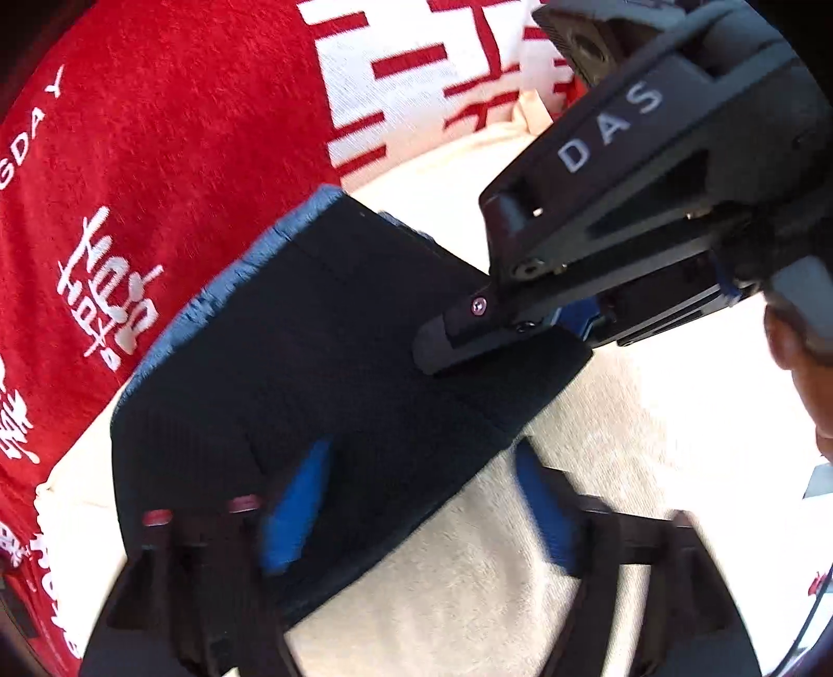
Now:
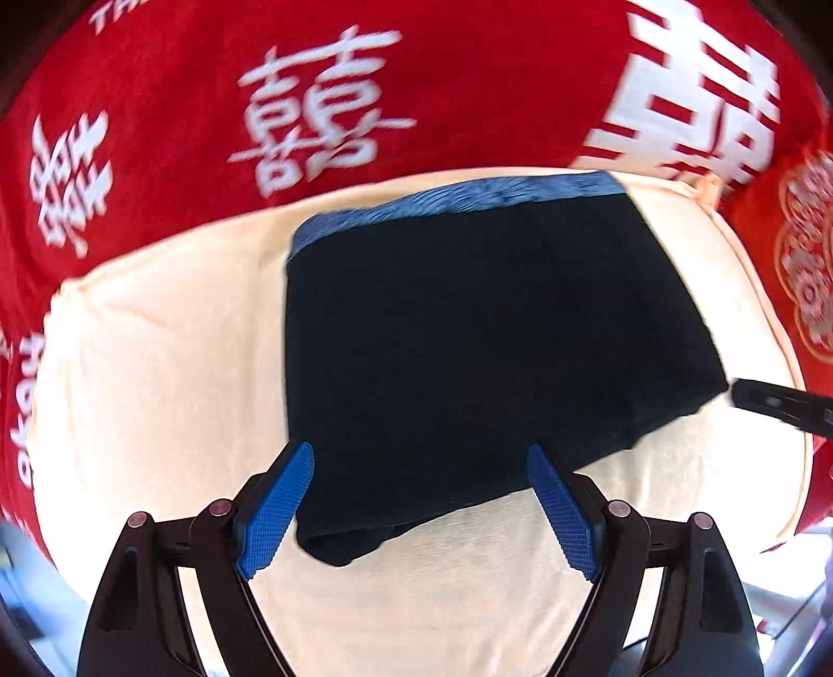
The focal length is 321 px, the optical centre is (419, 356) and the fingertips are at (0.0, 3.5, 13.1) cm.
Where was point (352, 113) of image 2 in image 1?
[119, 287]
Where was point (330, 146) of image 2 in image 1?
[122, 321]
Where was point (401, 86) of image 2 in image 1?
[136, 243]
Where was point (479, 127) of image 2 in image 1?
[214, 230]
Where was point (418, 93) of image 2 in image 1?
[150, 240]
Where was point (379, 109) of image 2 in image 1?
[136, 271]
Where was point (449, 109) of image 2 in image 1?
[179, 235]
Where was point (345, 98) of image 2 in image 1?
[106, 280]
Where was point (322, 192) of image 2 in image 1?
[145, 356]
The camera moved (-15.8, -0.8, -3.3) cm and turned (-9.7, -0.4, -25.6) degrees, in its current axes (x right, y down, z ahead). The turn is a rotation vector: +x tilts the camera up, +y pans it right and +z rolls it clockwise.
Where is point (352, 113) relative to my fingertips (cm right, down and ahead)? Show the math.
In image 1: (119, 287)
Lens distortion: too large to triangulate
Estimated depth ≈ 20.5 cm
Right of the camera ≈ -5.6 cm
Down from the camera ≈ -20.1 cm
From the fingertips = (right, down, depth) - fingertips = (-5.6, -20.1, 20.5) - (0.0, 3.5, 13.1) = (-5.6, -23.6, 7.4) cm
Between the fingers? no
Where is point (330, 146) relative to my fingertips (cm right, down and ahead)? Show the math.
In image 1: (122, 321)
Lens distortion: too large to triangulate
Estimated depth ≈ 23.0 cm
Right of the camera ≈ -7.8 cm
Down from the camera ≈ -18.4 cm
From the fingertips = (right, down, depth) - fingertips = (-7.8, -18.4, 23.0) - (0.0, 3.5, 13.1) = (-7.8, -21.9, 9.9) cm
Between the fingers? no
